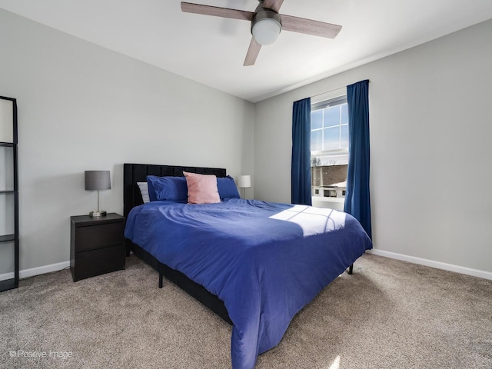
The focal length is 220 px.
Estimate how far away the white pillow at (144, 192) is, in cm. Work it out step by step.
Opposite edges: (141, 181), (145, 203)
Actual span ≈ 29.6 cm
Apparent span = √((145 − 141)² + (203 − 181)²) = 22 px
Depth = focal length × actual span ÷ apparent span = 220 × 29.6 ÷ 22 = 296.0 cm
